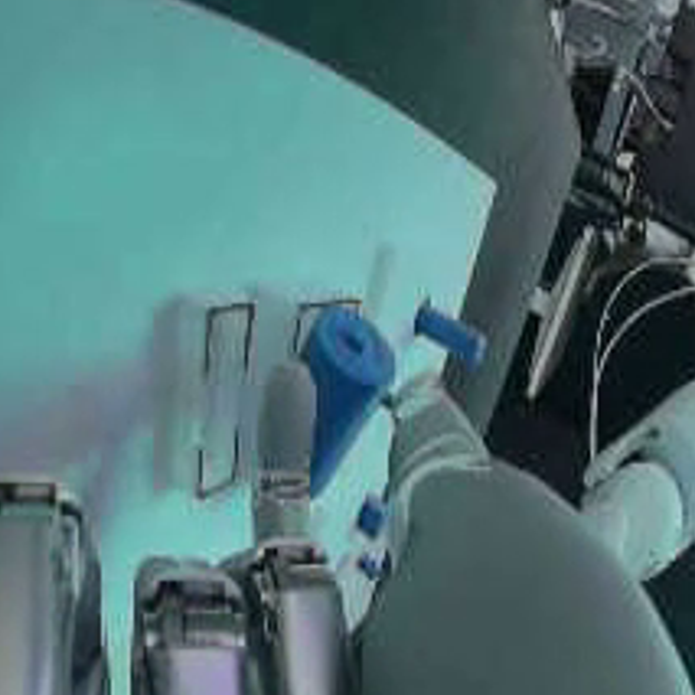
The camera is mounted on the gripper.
<question>Range to the spot at [8, 308]? In cm, please. A rough figure will do. Use a full sentence.</question>
<answer>The z-distance from the camera to the spot at [8, 308] is 9cm.</answer>
<question>Range to the spot at [262, 272]? In cm, please. A rough figure will do. Use a full sentence.</question>
<answer>The z-distance from the camera to the spot at [262, 272] is 16cm.</answer>
<question>Range to the spot at [491, 187]? In cm, please. A rough figure will do. Use a full sentence.</question>
<answer>The z-distance from the camera to the spot at [491, 187] is 34cm.</answer>
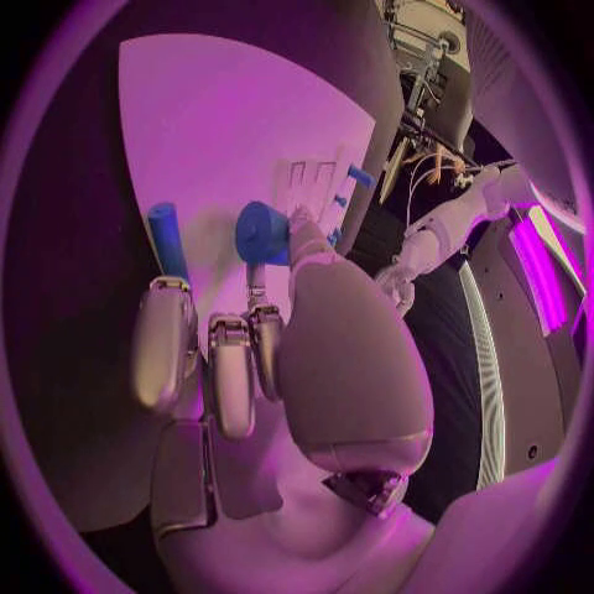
<question>Range to the spot at [300, 125]? In cm, please. A rough figure will do. Use a full sentence.</question>
<answer>The z-distance from the camera to the spot at [300, 125] is 12cm.</answer>
<question>Range to the spot at [293, 115]? In cm, please. A rough figure will do. Use a full sentence.</question>
<answer>The z-distance from the camera to the spot at [293, 115] is 11cm.</answer>
<question>Range to the spot at [189, 261]? In cm, please. A rough figure will do. Use a full sentence.</question>
<answer>The z-distance from the camera to the spot at [189, 261] is 10cm.</answer>
